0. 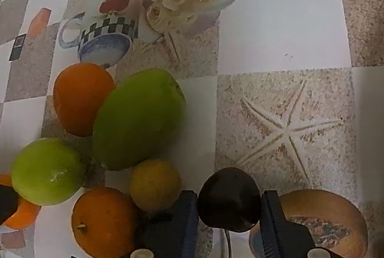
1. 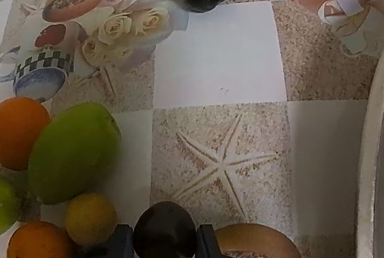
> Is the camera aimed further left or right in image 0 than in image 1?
left
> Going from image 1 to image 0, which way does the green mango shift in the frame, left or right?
right
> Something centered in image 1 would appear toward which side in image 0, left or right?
right
